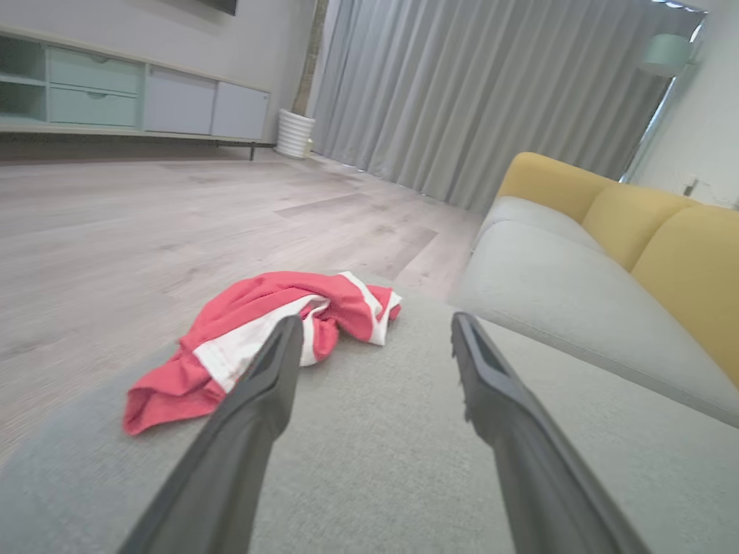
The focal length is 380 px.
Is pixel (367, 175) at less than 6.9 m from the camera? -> yep
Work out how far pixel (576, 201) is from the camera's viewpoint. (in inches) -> 105.1 in
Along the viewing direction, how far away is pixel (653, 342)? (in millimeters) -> 700 mm
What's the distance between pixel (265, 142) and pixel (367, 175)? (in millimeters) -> 1043 mm
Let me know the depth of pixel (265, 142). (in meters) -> 3.487 m
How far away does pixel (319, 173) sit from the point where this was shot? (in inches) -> 127.4 in
